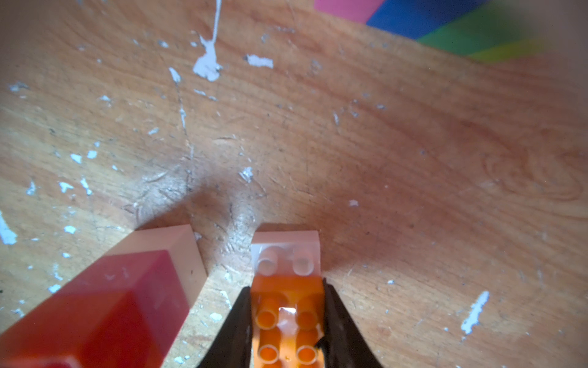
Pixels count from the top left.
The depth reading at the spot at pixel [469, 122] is 84mm.
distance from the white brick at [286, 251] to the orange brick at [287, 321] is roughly 25mm
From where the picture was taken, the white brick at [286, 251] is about 93mm away.
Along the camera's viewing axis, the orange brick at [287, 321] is 84mm out.
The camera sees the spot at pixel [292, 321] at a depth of 84mm.
